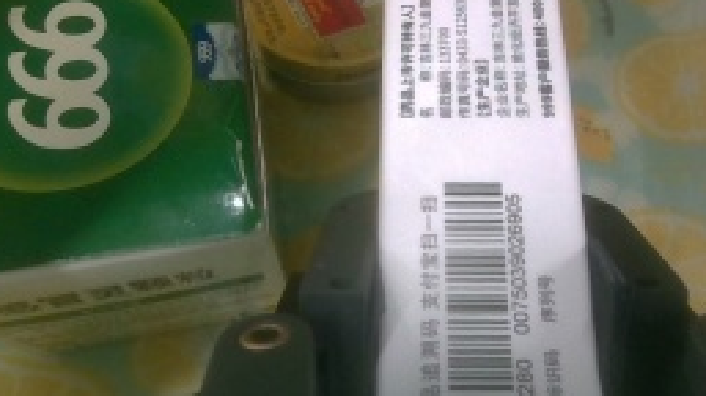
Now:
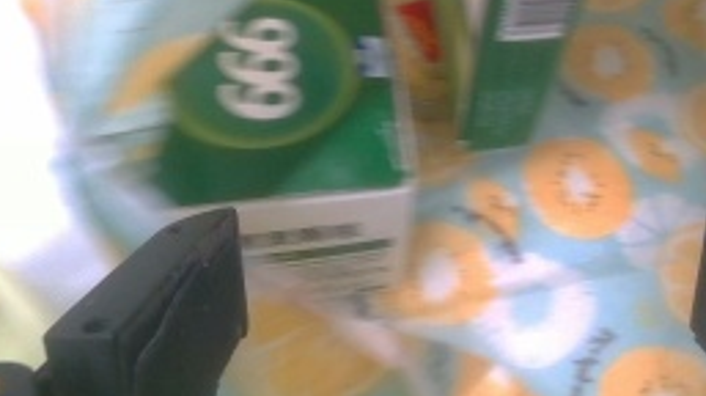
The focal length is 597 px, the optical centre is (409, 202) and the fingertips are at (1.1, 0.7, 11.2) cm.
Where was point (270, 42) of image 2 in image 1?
[75, 36]
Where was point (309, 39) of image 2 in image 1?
[128, 30]
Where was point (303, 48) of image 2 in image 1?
[121, 42]
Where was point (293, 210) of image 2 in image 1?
[111, 268]
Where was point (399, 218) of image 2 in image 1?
[264, 255]
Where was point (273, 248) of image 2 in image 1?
[97, 302]
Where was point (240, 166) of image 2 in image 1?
[29, 218]
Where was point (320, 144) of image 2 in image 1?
[142, 178]
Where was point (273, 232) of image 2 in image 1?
[89, 289]
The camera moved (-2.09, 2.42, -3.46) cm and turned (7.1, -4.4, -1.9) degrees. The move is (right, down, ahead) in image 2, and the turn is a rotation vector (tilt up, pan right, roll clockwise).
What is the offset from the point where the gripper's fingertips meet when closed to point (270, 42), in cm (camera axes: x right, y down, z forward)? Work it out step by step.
Match in image 1: (75, 36)
Lens distortion: small
Corrected for the turn = (75, 36) rotated by (-7.1, 4.4, 1.9) degrees = (145, 109)
Shift in x = 145 - 270 = -125 px
Pixels from centre = 145 - 409 = -264 px
Depth = (focal length * move right - pixels from centre * move ahead) / shift = (597 * (-2.09) - (-264) * (-3.46)) / (-125) = (-1247.73 - 913.44) / (-125) = -2161.17 / (-125) = 17.3 cm
Right of the camera = (x - centre x) * depth / focal length = (270 - 409) * 17.3 / 597 = -4.0 cm
Down from the camera = (y - centre y) * depth / focal length = (42 - 202) * 17.3 / 597 = -4.6 cm
Offset = (right, down, depth) - fingertips = (-4.0, -4.6, 17.3) - (1.1, 0.7, 11.2) = (-5.1, -5.3, 6.1) cm
Would the fingertips close on that exact spot? no
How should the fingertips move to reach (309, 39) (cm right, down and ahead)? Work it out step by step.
Match in image 1: (128, 30)
Lens distortion: small
Corrected for the turn = (128, 30) rotated by (-7.1, 4.4, 1.9) degrees = (193, 104)
Shift in x = 193 - 309 = -116 px
Pixels from centre = 193 - 409 = -216 px
Depth = (focal length * move right - pixels from centre * move ahead) / shift = (597 * (-2.09) - (-216) * (-3.46)) / (-116) = (-1247.73 - 747.36) / (-116) = -1995.09 / (-116) = 17.2 cm
Right of the camera = (x - centre x) * depth / focal length = (309 - 409) * 17.2 / 597 = -2.9 cm
Down from the camera = (y - centre y) * depth / focal length = (39 - 202) * 17.2 / 597 = -4.7 cm
Offset = (right, down, depth) - fingertips = (-2.9, -4.7, 17.2) - (1.1, 0.7, 11.2) = (-4.0, -5.4, 6.0) cm
Would the fingertips close on that exact spot? no
